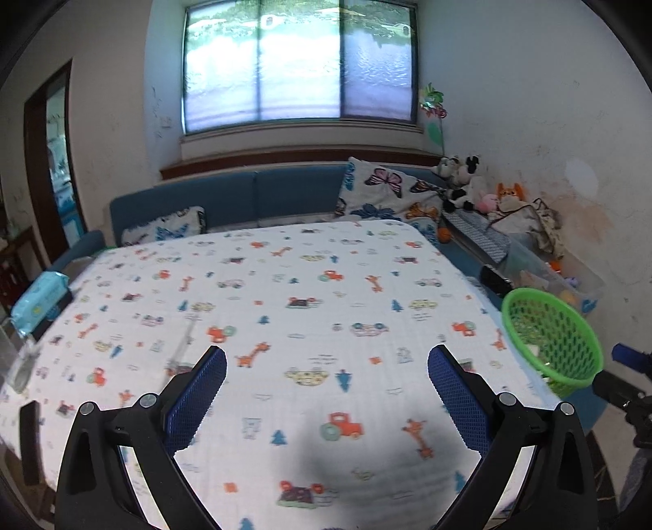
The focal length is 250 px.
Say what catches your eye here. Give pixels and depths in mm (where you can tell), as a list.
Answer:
- wipes pack (38, 298)
- cloth (285, 285): 439 mm

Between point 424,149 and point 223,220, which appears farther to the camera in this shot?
point 424,149

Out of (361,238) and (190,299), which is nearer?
(190,299)

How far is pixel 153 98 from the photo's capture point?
106.6cm

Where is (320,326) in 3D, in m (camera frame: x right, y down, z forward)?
(-0.006, 0.070, 0.357)

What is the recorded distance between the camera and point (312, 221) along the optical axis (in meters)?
1.366

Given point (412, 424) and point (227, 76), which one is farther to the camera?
point (227, 76)

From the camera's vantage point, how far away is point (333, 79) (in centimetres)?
159.6

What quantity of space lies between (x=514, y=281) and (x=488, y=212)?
17.69 inches

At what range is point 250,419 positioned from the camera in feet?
0.766

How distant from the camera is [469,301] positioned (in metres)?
0.391

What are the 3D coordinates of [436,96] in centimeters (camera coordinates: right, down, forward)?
(67.5, -109.4, 111.9)

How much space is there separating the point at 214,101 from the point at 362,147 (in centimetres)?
130.8

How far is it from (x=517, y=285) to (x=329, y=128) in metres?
1.721

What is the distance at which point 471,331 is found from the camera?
335 mm

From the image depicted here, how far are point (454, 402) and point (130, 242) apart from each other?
155.9 centimetres

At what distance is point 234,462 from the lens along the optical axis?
18.9 centimetres

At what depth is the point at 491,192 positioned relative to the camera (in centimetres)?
111.3
